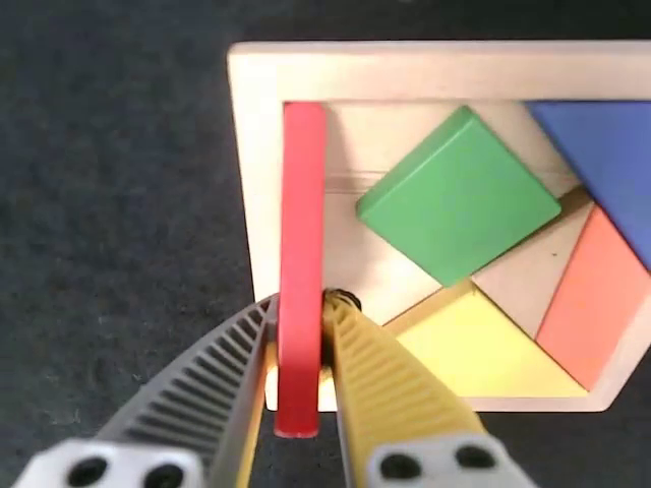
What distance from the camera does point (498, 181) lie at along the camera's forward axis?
104 millimetres

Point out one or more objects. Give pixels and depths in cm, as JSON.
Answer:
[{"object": "green square", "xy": [458, 199], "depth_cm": 10.7}, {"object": "tray", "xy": [408, 72], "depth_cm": 9.3}]

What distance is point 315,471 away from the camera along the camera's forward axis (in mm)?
197

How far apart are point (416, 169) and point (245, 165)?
3.9 centimetres

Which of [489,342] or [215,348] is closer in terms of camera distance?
[215,348]

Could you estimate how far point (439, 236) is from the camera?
0.373 ft

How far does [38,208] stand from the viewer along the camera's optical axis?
0.128m

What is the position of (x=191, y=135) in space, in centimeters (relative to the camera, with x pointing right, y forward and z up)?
(-3.0, 11.3, 2.5)

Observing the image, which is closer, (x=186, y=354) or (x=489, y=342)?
(x=186, y=354)

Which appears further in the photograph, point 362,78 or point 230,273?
point 230,273

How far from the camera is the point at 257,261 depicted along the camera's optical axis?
0.128m

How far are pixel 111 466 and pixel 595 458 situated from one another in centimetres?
18.6

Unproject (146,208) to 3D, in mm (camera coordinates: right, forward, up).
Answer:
(-46, 127, 8)

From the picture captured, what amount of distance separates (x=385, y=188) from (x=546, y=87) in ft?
0.126

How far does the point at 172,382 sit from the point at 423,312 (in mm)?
73

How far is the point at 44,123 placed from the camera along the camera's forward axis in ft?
0.370

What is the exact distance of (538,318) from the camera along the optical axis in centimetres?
13.2

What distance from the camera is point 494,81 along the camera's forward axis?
9.3cm
